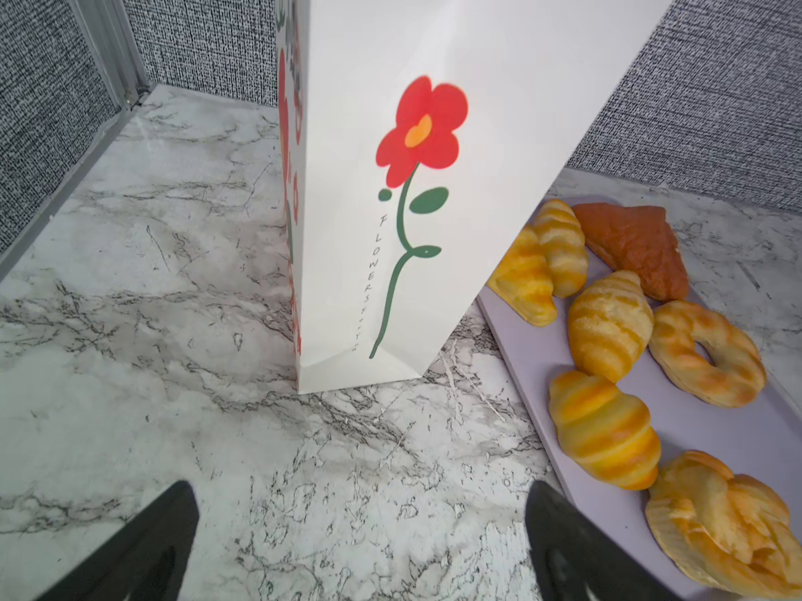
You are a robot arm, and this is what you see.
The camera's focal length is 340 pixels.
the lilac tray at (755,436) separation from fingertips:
44.2 cm
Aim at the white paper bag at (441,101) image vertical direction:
Up
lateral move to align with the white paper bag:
Right by 2.9 cm
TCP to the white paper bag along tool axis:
6.6 cm
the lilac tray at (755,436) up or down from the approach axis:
Down
